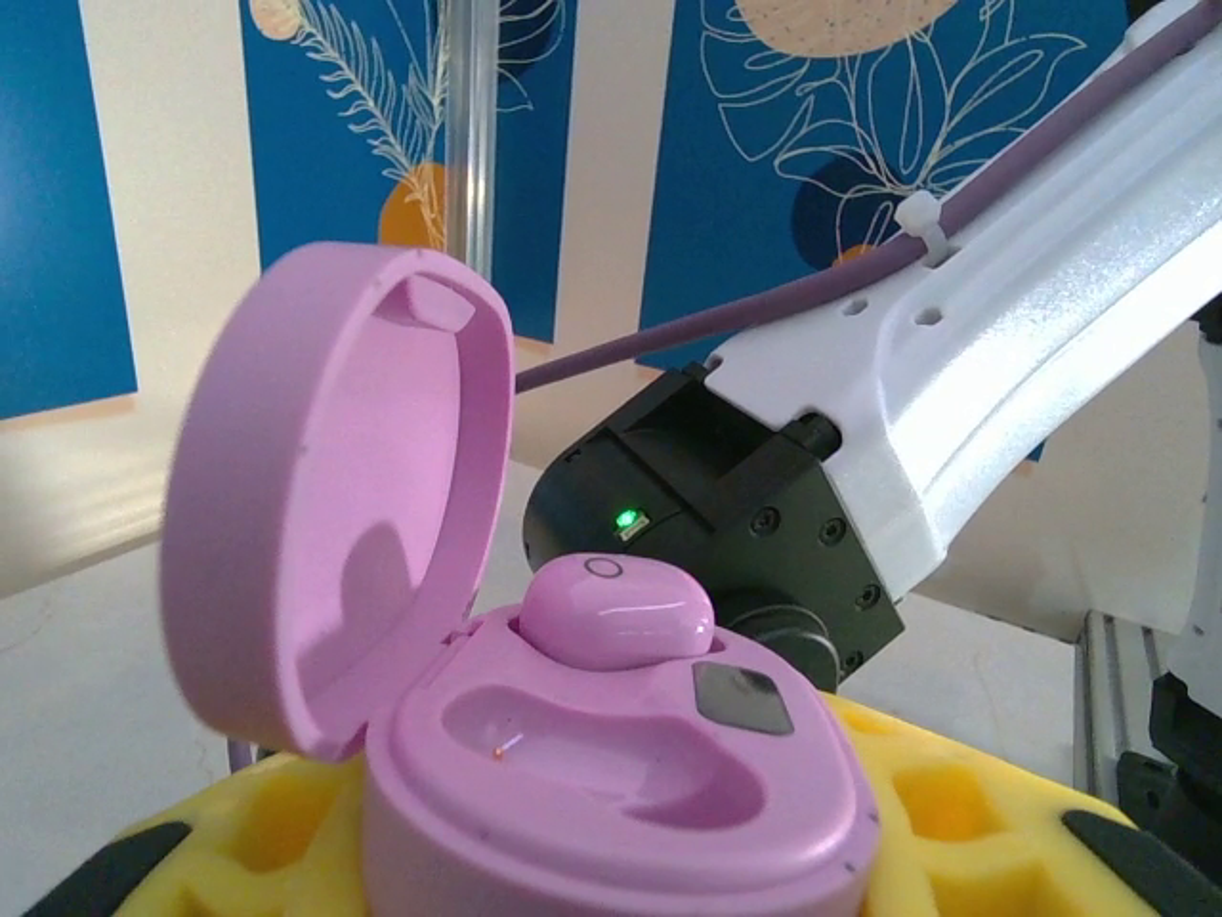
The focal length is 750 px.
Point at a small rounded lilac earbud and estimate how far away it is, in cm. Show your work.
Pixel: (596, 612)
Edges: (520, 612), (713, 612)
Span in the image = 713 − 520 = 193 px
Actual span ≈ 2.2 cm
Depth = focal length × actual span / span in the image = 750 × 2.2 / 193 = 8.5 cm
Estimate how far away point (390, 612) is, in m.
0.082
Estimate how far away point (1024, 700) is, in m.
0.552
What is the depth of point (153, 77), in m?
0.566
